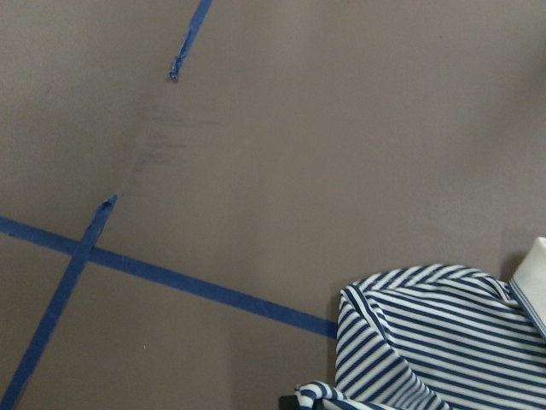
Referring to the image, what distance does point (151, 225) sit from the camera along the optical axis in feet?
0.892

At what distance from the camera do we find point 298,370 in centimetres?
24.6

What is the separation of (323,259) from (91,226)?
15.9cm

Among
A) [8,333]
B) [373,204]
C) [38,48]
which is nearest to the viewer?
[8,333]

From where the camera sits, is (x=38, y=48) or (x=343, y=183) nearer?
(x=343, y=183)

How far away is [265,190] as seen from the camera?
0.289 meters

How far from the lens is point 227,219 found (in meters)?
0.278

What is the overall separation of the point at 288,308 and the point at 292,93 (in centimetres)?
17.1

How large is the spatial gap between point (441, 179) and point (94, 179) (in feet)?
0.844

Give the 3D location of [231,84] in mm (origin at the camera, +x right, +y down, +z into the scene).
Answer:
(-34, -99, 321)

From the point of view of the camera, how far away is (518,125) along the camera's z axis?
33.2cm

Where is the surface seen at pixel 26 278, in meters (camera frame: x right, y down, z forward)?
(-0.157, 0.045, 0.252)

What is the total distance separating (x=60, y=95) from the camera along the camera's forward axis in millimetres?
304

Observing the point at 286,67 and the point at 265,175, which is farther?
the point at 286,67

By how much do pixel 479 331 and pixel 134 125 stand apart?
0.282 m

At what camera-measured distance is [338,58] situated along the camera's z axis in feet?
1.119

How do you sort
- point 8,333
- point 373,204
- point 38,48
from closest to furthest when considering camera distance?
point 8,333, point 373,204, point 38,48

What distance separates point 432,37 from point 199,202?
10.28 inches

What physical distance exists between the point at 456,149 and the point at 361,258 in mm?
125

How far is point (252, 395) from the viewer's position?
0.238 metres

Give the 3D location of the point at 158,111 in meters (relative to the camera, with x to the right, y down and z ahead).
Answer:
(-0.089, -0.074, 0.306)

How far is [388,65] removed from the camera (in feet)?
1.126
